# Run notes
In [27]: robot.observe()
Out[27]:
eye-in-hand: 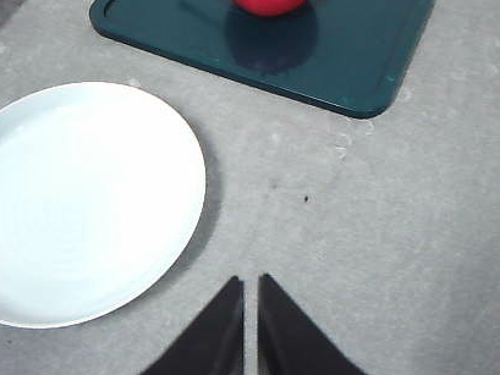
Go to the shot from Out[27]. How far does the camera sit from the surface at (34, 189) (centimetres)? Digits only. 38.7
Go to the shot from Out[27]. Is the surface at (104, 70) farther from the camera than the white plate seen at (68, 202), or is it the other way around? surface at (104, 70)
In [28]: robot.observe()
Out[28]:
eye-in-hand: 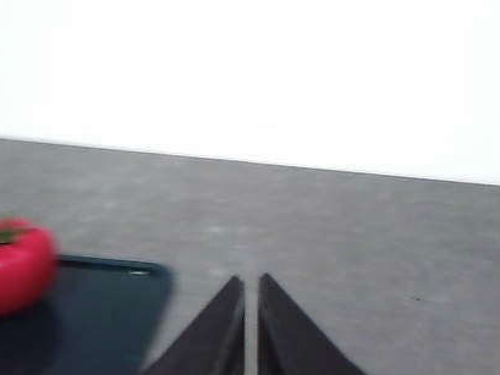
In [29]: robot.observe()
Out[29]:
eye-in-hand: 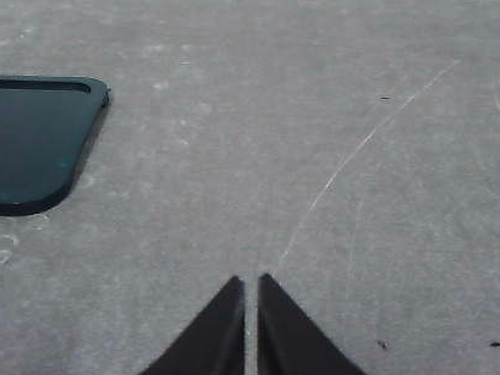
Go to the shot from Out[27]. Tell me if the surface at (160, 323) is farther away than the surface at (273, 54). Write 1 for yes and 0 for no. 0
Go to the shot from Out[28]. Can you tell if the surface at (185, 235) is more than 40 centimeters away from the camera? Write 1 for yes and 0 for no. 1
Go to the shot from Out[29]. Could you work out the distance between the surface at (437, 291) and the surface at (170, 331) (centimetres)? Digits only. 13.5
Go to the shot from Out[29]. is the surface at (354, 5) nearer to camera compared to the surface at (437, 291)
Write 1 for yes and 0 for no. 0
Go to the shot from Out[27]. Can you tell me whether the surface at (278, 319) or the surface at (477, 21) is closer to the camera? surface at (278, 319)
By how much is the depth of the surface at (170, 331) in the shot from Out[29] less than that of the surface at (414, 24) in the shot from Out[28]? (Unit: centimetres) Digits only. 42.4
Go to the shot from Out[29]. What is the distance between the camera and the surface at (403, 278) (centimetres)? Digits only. 28.9
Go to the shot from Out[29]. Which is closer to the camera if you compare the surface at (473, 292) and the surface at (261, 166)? surface at (473, 292)
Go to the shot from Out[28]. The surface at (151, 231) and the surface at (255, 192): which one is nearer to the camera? surface at (151, 231)
